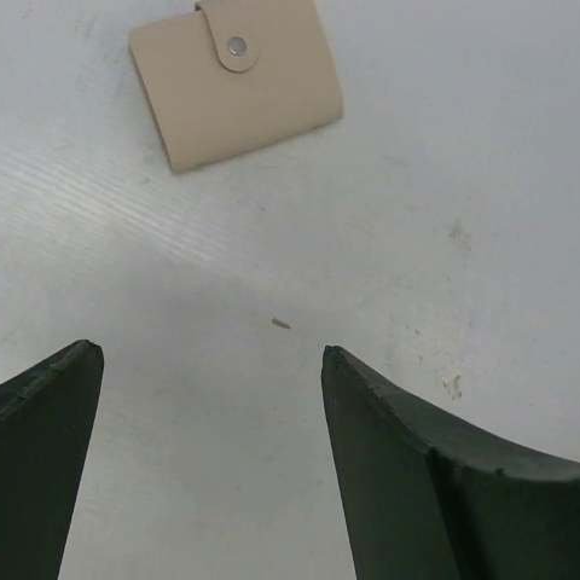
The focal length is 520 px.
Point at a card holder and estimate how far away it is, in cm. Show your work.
Location: (235, 59)
Opposite edges: (148, 101), (326, 41)
Size in pixels = √((326 − 148)² + (101 − 41)²) = 188 px
Physical size ≈ 10.5 cm
Depth = focal length × physical size / size in pixels = 520 × 10.5 / 188 = 29.0 cm
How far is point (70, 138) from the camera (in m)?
0.289
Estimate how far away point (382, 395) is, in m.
0.102
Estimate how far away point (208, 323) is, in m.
0.310
